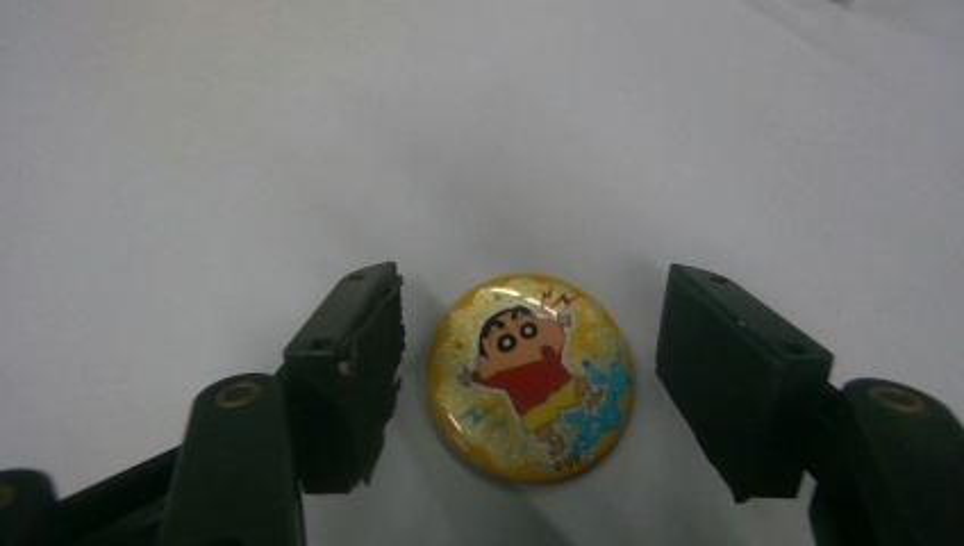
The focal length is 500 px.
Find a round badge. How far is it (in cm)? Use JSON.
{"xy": [530, 362], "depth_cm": 10.7}
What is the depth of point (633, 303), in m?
0.119
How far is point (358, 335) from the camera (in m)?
0.072
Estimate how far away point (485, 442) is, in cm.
10.2
